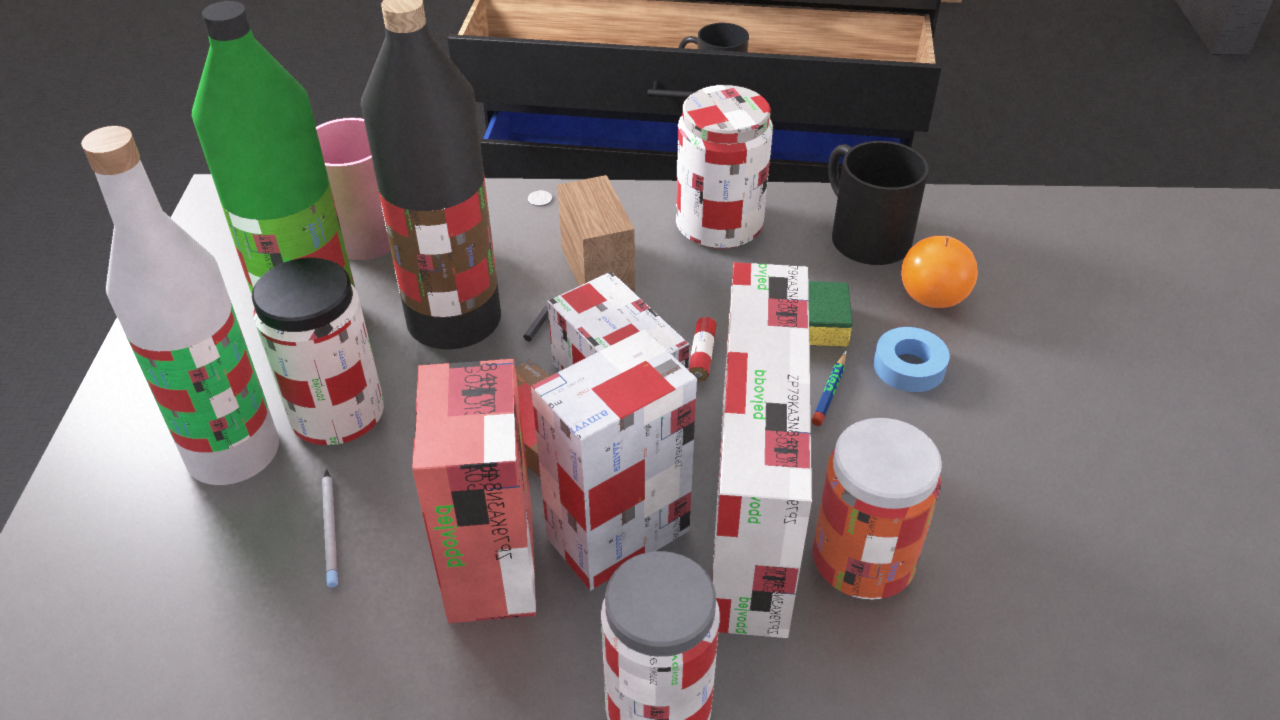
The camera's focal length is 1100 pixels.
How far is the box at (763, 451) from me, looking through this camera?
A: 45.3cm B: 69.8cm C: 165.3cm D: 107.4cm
B
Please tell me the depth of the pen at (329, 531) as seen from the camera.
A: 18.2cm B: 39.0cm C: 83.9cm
C
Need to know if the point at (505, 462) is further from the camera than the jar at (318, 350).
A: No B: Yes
A
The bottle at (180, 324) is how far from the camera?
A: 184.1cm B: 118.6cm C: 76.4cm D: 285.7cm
C
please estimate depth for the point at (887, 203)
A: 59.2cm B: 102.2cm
B
